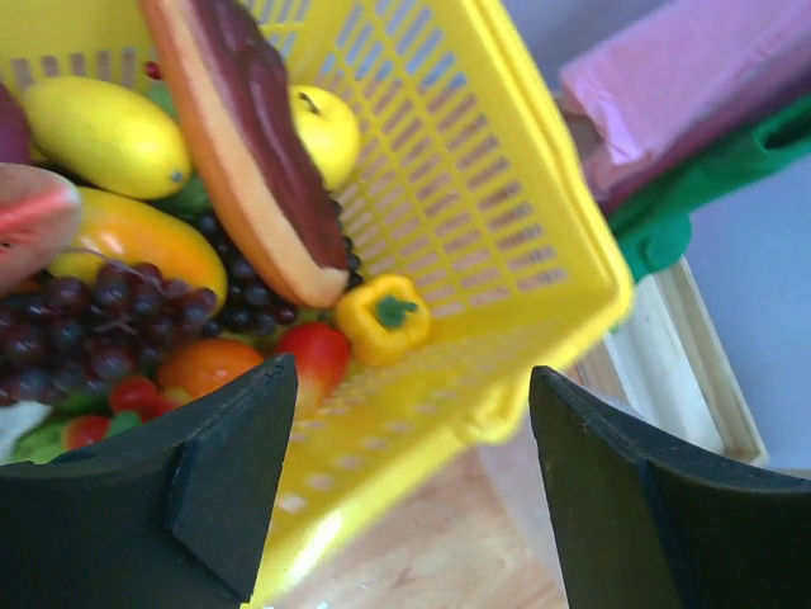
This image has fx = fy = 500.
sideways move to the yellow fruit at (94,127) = Left 0.174 m
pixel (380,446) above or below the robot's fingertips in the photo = Below
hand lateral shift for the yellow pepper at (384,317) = Left 0.026 m
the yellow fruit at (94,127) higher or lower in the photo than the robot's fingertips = Higher
